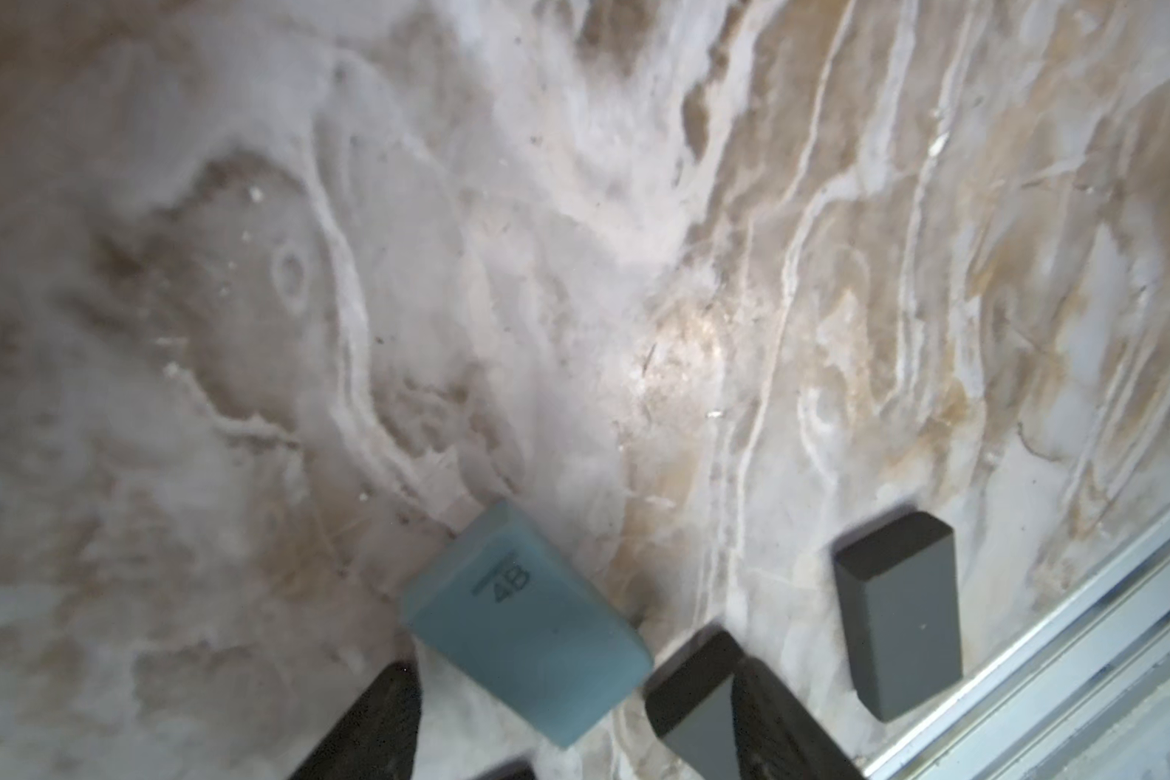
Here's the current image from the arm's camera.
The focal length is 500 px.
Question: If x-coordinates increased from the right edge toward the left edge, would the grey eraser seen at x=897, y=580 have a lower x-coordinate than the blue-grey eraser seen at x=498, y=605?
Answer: yes

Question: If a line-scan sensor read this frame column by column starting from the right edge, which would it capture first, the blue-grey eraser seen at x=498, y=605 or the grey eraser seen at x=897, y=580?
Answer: the grey eraser

